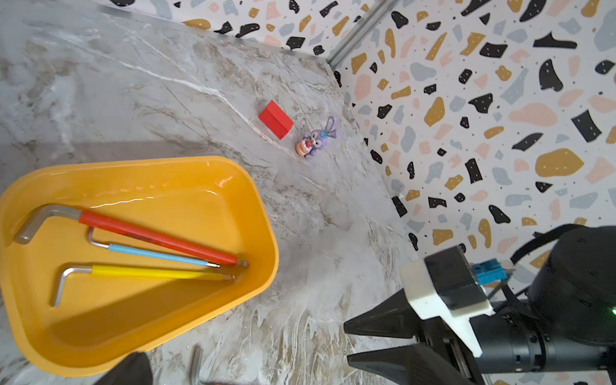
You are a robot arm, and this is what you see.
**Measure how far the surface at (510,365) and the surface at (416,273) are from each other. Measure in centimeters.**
11.8 cm

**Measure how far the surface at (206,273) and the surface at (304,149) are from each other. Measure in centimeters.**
29.1 cm

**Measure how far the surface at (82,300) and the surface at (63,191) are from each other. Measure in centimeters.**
9.8 cm

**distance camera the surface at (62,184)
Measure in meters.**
0.219 m

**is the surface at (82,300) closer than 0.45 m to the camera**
Yes

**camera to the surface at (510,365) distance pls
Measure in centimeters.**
23.1 cm

